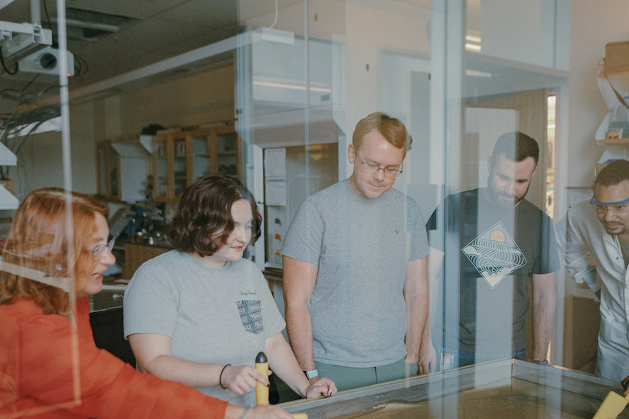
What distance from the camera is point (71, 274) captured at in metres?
1.31

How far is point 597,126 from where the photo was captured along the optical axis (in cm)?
310

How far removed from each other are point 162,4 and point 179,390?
3.39m

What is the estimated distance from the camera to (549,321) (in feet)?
7.63

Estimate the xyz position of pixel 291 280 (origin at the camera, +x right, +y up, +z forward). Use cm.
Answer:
(-7, -22, 198)

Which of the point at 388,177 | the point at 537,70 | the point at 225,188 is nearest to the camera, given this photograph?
the point at 225,188

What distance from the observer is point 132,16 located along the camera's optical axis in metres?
4.33

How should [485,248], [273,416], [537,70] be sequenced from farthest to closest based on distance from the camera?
[537,70] > [485,248] > [273,416]

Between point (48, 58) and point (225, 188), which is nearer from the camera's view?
point (225, 188)

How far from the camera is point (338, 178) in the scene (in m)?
3.54

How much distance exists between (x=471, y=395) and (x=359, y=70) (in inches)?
90.7

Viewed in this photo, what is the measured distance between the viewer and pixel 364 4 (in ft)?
11.7

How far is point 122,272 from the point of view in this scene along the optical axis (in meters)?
4.54

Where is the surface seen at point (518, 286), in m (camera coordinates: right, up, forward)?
(0.76, -0.29, 2.36)

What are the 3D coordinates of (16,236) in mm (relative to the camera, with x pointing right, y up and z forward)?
(-611, -58, 1404)

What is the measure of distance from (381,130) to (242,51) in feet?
9.04

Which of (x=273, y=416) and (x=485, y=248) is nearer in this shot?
(x=273, y=416)

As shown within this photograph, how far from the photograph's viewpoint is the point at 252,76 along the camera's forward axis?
4609 millimetres

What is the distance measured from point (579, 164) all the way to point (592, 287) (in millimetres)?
809

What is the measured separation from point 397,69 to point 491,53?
0.49 m

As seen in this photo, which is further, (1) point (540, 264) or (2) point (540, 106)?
(2) point (540, 106)

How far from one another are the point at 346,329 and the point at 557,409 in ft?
2.32

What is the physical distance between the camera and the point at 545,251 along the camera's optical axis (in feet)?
7.74
